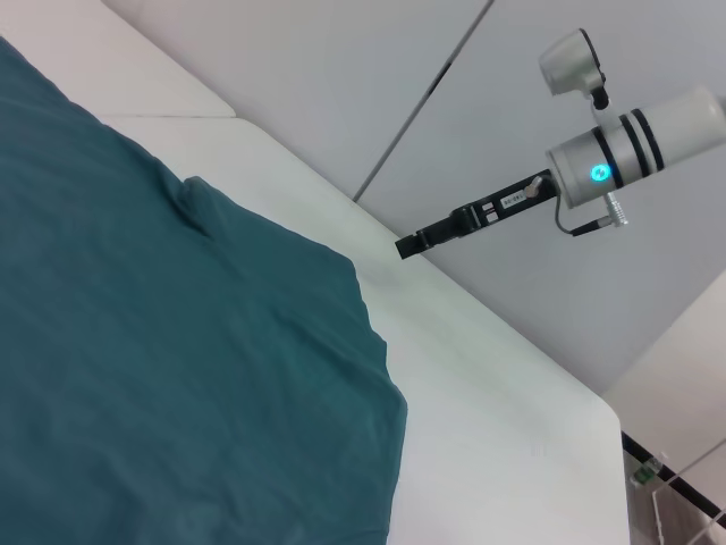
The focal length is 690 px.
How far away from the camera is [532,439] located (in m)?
0.590

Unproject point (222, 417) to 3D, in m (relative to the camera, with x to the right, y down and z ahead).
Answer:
(-0.073, 0.078, 0.384)

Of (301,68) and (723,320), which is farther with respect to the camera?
(723,320)

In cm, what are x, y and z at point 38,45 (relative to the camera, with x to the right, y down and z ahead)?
(-29.7, -21.6, 65.4)

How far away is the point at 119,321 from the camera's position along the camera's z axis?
1.307 ft

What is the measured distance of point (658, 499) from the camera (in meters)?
2.444

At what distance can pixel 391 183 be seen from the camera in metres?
0.813

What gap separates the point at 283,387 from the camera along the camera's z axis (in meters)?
0.439

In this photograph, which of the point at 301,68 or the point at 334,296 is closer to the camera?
the point at 334,296

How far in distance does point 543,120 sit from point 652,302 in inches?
8.91

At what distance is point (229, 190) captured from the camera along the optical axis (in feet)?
2.111

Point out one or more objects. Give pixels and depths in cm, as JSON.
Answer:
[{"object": "shirt", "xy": [171, 387], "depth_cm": 38.0}]

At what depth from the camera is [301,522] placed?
35.4cm

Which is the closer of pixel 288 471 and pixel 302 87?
pixel 288 471

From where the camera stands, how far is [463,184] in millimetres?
785

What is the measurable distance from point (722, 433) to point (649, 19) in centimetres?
200.6

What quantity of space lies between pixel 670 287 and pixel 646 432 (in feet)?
6.067

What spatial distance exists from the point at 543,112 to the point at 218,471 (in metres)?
0.546
